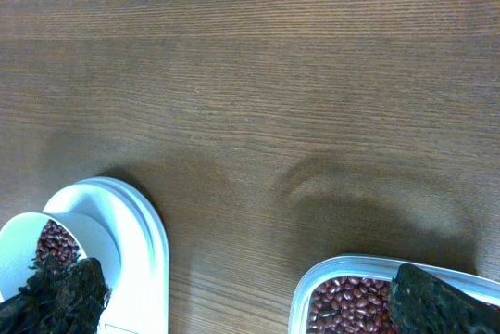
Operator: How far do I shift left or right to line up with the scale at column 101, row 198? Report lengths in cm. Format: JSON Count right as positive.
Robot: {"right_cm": -15.0}
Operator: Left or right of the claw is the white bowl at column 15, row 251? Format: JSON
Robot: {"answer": "left"}
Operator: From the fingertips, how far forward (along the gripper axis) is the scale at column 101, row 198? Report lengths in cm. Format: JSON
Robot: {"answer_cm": 18.3}
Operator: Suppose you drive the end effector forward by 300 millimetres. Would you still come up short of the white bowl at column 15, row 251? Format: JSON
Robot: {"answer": false}
